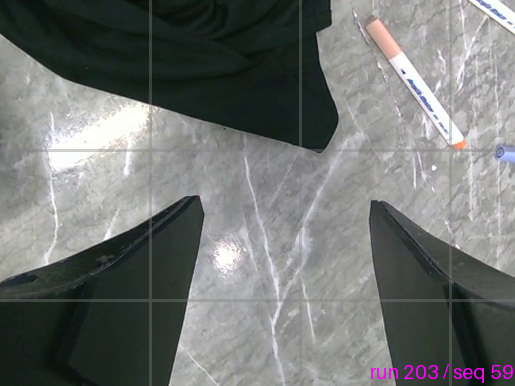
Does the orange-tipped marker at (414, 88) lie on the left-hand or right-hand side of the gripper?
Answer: right
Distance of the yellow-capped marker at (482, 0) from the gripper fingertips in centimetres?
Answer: approximately 27.2 centimeters
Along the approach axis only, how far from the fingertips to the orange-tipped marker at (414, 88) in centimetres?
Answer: approximately 16.1 centimeters
